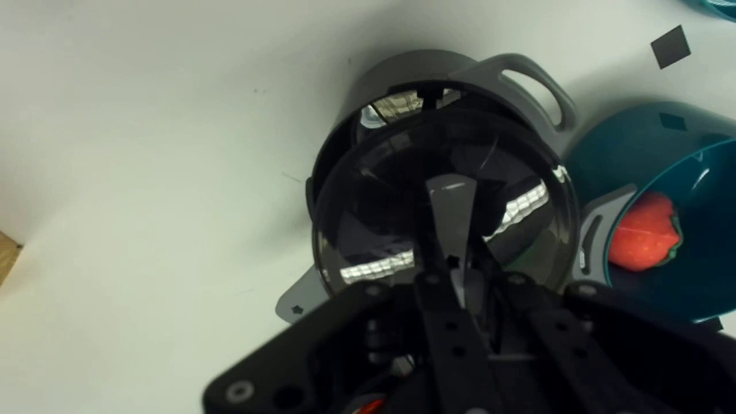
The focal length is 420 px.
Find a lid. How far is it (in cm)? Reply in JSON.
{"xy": [379, 214], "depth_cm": 18.1}
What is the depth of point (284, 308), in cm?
26.3
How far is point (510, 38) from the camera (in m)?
0.247
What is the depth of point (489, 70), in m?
0.172
